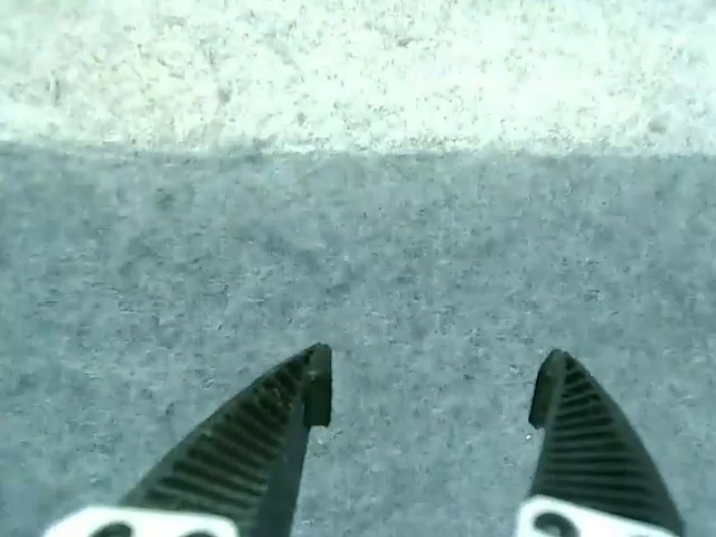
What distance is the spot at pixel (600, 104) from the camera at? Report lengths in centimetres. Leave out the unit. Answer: 21.4
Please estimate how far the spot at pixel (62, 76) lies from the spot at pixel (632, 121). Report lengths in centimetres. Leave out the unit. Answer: 23.6
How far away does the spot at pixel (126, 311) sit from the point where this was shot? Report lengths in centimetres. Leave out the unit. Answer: 19.4
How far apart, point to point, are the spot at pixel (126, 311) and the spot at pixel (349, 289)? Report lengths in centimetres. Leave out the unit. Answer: 8.5
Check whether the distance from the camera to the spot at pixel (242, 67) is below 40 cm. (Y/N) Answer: Y.
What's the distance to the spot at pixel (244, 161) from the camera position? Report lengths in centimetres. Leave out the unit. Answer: 20.3
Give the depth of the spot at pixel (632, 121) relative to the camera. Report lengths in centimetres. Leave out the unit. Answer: 21.4
